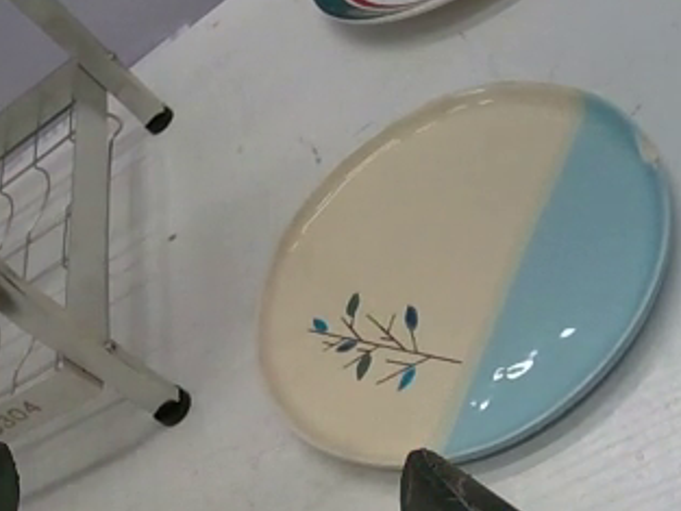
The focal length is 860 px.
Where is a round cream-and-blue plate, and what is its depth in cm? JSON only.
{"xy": [471, 270], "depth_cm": 39.2}
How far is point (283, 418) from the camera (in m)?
0.418
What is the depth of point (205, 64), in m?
0.639
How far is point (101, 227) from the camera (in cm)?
51.4
